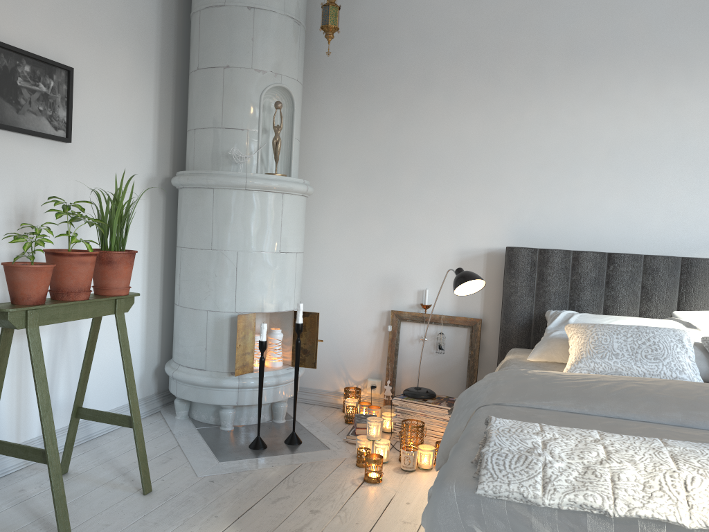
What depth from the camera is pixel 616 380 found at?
218 centimetres

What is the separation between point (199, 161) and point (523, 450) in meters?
2.37

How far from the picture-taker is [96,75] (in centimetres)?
291

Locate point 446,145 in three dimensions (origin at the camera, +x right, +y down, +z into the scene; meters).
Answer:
(0.53, -0.75, 3.50)

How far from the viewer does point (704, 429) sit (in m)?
1.88

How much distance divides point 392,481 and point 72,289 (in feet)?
5.02

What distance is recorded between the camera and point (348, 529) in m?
2.23

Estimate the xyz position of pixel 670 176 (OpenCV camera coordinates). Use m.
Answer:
(1.62, -0.51, 3.15)

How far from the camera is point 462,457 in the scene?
1.54m

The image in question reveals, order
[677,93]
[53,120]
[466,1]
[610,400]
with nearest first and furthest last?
[610,400] < [53,120] < [677,93] < [466,1]

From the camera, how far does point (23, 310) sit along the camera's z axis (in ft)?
6.56

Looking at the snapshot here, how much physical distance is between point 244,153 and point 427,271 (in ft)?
4.05

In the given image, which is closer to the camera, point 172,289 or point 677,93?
point 677,93

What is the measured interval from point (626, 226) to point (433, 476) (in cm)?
165

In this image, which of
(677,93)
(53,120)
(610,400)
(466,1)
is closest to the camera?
(610,400)

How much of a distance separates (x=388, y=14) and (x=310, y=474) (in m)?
2.58

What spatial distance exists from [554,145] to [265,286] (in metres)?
1.73

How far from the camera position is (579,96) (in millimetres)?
3266

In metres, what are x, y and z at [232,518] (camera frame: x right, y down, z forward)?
(-0.45, 0.89, 2.26)

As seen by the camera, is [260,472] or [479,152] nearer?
[260,472]

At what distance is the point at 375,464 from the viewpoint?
2.65 metres

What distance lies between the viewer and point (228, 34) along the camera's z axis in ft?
10.2
